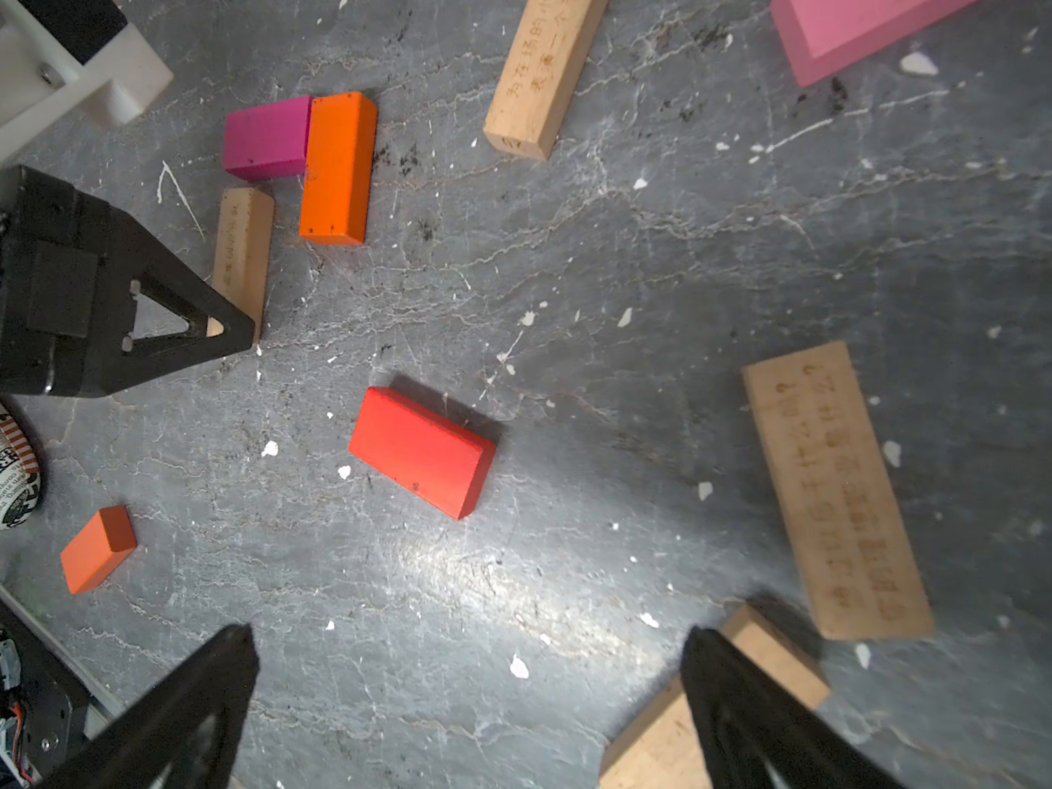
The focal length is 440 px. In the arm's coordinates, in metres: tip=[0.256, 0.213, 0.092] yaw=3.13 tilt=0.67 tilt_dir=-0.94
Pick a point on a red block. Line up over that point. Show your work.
Red block: pixel (417, 448)
Going straight down, the gripper lands at: (571, 548)
Gap right in the picture: about -0.059 m
Gap up in the picture: about 0.035 m
Picture right, in the arm's axes = (cos(yaw), sin(yaw)) = (cos(3.13), sin(3.13)) = (-1.000, 0.012)
Picture up, in the arm's axes = (-sin(yaw), cos(yaw)) = (-0.012, -1.000)
Move = gap right * picture right + gap up * picture up = -0.059 * (-1.000, 0.012) + 0.035 * (-0.012, -1.000) = (0.059, -0.036) m
New position = tip + move = (0.256, 0.213) + (0.059, -0.036) = (0.315, 0.177) m
Length of the move = sqrt(0.059^2 + (-0.036)^2) = 0.069 m
Lined up before moving (within 0.02 m)? 0.069 >= 0.02, so no
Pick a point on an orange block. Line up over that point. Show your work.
Orange block: pixel (343, 116)
Going straight down, the gripper lands at: (571, 548)
Gap right in the picture: about -0.098 m
Gap up in the picture: about 0.174 m
Picture right, in the arm's axes = (cos(yaw), sin(yaw)) = (cos(3.13), sin(3.13)) = (-1.000, 0.012)
Picture up, in the arm's axes = (-sin(yaw), cos(yaw)) = (-0.012, -1.000)
Move = gap right * picture right + gap up * picture up = -0.098 * (-1.000, 0.012) + 0.174 * (-0.012, -1.000) = (0.096, -0.175) m
New position = tip + move = (0.256, 0.213) + (0.096, -0.175) = (0.352, 0.038) m
Length of the move = sqrt(0.096^2 + (-0.175)^2) = 0.200 m
Lined up before moving (within 0.02 m)? 0.200 >= 0.02, so no
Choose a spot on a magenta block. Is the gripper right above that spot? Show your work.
Magenta block: pixel (264, 141)
Going straight down, the gripper lands at: (571, 548)
Gap right in the picture: about -0.148 m
Gap up in the picture: about 0.175 m
Picture right, in the arm's axes = (cos(yaw), sin(yaw)) = (cos(3.13), sin(3.13)) = (-1.000, 0.012)
Picture up, in the arm's axes = (-sin(yaw), cos(yaw)) = (-0.012, -1.000)
Move = gap right * picture right + gap up * picture up = -0.148 * (-1.000, 0.012) + 0.175 * (-0.012, -1.000) = (0.146, -0.177) m
New position = tip + move = (0.256, 0.213) + (0.146, -0.177) = (0.402, 0.036) m
Length of the move = sqrt(0.146^2 + (-0.177)^2) = 0.229 m
Lined up (within 0.02 m)? 0.229 >= 0.02, so no
